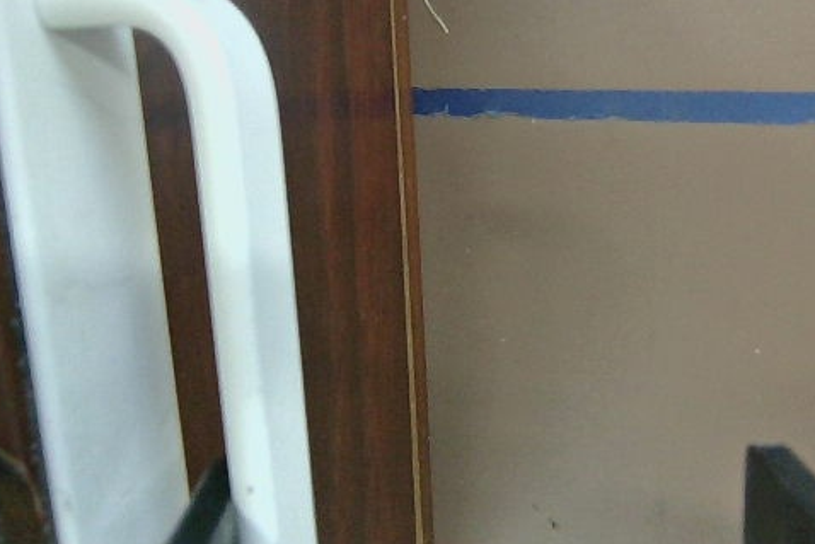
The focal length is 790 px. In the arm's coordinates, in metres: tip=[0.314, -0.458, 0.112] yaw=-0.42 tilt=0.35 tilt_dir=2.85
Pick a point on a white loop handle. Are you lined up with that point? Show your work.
White loop handle: at (213, 244)
Spot straight below the gripper: (591, 306)
Gap right in the picture ≈ -0.030 m
Gap up in the picture ≈ 0.055 m
Picture right, in the arm's axes = (cos(yaw), sin(yaw)) = (cos(-0.42), sin(-0.42)) = (0.913, -0.408)
Picture up, in the arm's axes = (-sin(yaw), cos(yaw)) = (0.408, 0.913)
Move = gap right × picture right + gap up × picture up = -0.030 × (0.913, -0.408) + 0.055 × (0.408, 0.913) = (-0.005, 0.062) m
Target = tip + move = (0.314, -0.458) + (-0.005, 0.062) = (0.309, -0.396) m
Length of the move = √((-0.005)² + 0.062²) = 0.062 m
Lined up (within 0.02 m)? 0.062 ≥ 0.02, so no
